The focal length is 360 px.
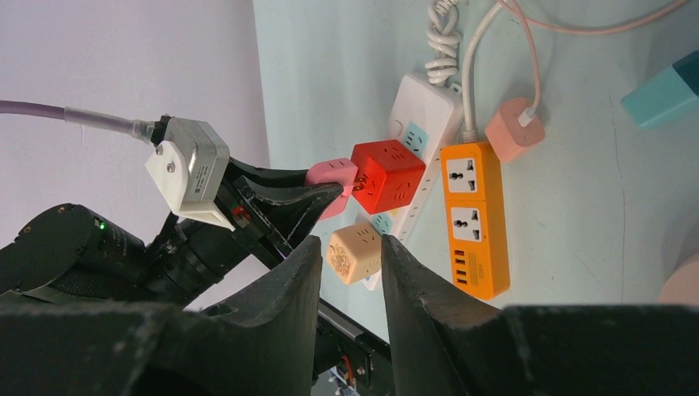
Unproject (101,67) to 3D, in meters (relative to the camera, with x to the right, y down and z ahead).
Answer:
(-0.469, -0.248, 0.656)

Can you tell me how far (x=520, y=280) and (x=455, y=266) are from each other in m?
0.065

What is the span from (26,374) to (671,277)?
31.9 cm

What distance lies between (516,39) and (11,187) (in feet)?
2.621

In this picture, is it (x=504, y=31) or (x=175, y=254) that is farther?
(x=504, y=31)

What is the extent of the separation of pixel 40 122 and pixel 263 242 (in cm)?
60.1

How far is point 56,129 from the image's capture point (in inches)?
24.80

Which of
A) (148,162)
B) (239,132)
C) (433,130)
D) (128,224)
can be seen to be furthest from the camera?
(239,132)

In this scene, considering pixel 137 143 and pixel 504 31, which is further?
pixel 137 143

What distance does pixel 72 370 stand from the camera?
0.102 feet

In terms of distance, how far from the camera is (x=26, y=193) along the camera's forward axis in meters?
0.617

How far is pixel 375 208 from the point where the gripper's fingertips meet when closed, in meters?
0.237

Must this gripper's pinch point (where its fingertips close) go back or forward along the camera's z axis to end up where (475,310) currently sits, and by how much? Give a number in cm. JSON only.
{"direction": "back", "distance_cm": 7.8}

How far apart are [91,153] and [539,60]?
29.47 inches

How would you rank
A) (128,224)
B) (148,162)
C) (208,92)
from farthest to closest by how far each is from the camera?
1. (208,92)
2. (128,224)
3. (148,162)

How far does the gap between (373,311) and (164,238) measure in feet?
1.279

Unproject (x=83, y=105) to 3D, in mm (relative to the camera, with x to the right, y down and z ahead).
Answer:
(-496, -174, 647)

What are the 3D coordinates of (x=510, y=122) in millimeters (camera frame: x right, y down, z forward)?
(131, -64, 293)

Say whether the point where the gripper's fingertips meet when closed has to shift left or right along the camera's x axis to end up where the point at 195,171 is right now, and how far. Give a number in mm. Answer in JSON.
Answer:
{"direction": "left", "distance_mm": 93}

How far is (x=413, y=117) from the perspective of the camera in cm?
39.2

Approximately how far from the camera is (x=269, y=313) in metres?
0.069

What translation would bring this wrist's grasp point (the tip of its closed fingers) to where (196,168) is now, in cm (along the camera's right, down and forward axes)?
(-9.2, -3.5, 6.1)

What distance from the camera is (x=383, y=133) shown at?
18.97 inches

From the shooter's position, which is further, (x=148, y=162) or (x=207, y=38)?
(x=207, y=38)

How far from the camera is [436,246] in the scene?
1.445ft

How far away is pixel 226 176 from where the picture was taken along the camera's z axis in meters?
0.269

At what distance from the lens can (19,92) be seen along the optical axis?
1.952 feet
